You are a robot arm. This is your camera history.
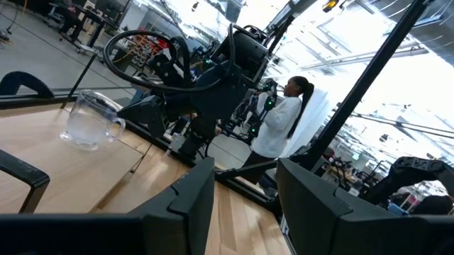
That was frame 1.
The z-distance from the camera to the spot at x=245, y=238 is 0.54 meters.
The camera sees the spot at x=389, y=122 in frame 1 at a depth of 4.41 meters.
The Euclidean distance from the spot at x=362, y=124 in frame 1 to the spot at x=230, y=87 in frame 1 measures 5.02 meters.
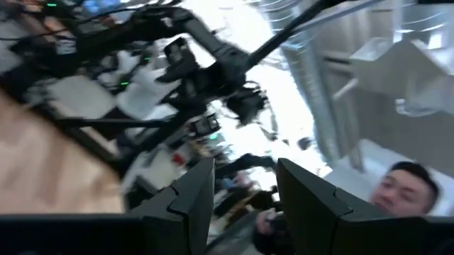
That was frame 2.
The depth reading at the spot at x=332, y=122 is 3.73 meters.
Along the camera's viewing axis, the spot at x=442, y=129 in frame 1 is 4.02 meters out.
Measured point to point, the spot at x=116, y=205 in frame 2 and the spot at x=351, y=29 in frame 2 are 2.87 meters apart.
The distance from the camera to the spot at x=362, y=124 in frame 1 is 4.59 meters.
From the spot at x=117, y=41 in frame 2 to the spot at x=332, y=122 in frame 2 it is 3.72 meters.
